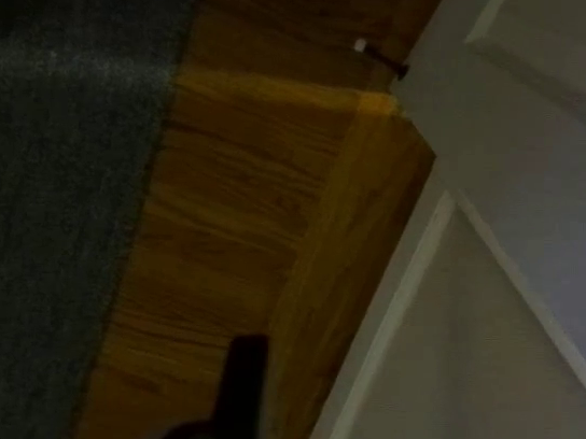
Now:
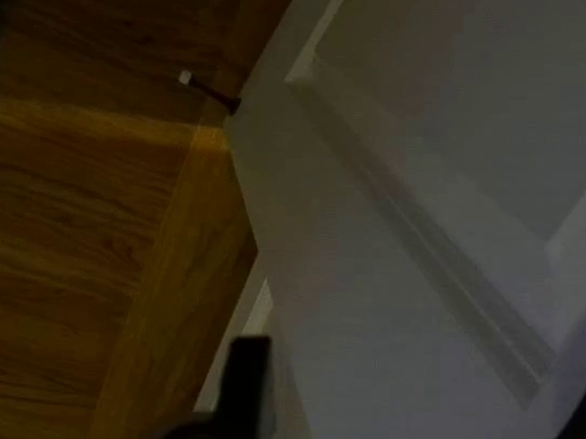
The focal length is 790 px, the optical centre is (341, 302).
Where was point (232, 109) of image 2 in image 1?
[401, 73]
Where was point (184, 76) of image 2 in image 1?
[359, 45]
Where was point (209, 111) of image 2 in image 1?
[376, 77]
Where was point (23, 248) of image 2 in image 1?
[205, 204]
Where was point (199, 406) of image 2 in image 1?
[353, 351]
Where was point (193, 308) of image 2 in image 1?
[351, 263]
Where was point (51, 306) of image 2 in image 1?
[226, 258]
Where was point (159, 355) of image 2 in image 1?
[319, 306]
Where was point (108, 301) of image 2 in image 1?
[276, 255]
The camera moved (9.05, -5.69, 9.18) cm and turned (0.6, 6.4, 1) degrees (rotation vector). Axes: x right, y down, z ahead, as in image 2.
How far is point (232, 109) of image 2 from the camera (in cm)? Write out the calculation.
In image 1: (401, 73)
Lens distortion: small
Without the rotation = (401, 73) rotated by (-0.6, -6.4, -1) degrees = (309, 82)
Disparity in x = 309 - 232 = 77 px
Pixels from centre = 309 - 341 = -32 px
Depth = (focal length * move right - pixels from centre * move ahead) / disparity = (790 * 9.05 - (-32) * 9.18) / 77 = (7149.5 - (-293.76)) / 77 = 7443.26 / 77 = 96.7 cm
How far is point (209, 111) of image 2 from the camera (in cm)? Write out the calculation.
In image 1: (376, 77)
Lens distortion: small
Without the rotation = (376, 77) rotated by (-0.6, -6.4, -1) degrees = (284, 86)
Disparity in x = 284 - 209 = 75 px
Pixels from centre = 284 - 341 = -57 px
Depth = (focal length * move right - pixels from centre * move ahead) / disparity = (790 * 9.05 - (-57) * 9.18) / 75 = (7149.5 - (-523.26)) / 75 = 7672.76 / 75 = 102.3 cm
